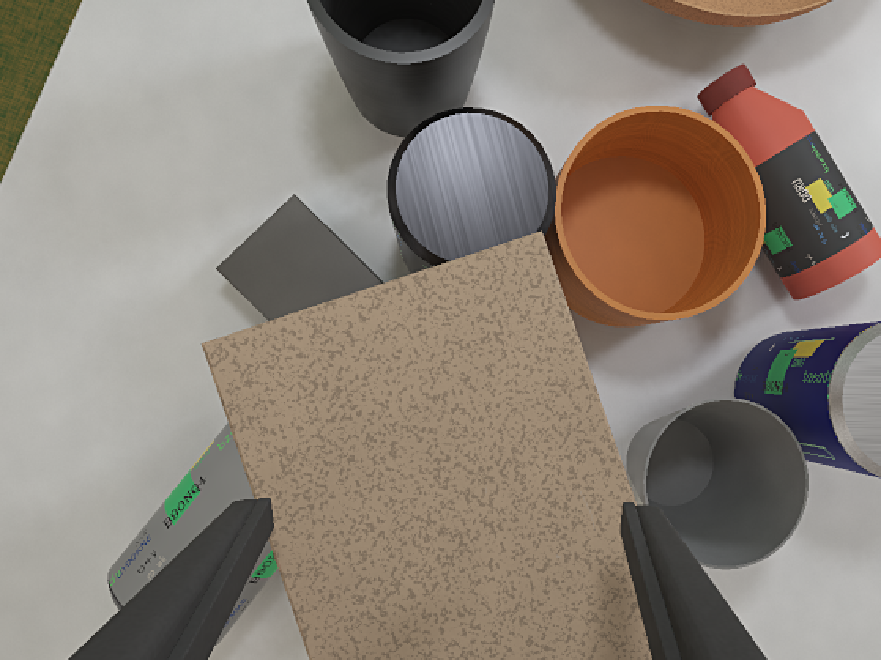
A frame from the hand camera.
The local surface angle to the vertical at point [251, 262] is 90°.
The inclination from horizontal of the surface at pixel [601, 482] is 0°.
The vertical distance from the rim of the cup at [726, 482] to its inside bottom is 3 inches.
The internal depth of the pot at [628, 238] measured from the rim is 3 inches.
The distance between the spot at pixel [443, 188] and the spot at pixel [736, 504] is 9 inches.
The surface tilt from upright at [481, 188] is 90°.
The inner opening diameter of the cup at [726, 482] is 3 inches.
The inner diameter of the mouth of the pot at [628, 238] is 4 inches.
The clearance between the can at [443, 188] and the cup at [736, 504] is 4 inches.
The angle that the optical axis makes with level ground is 87°.
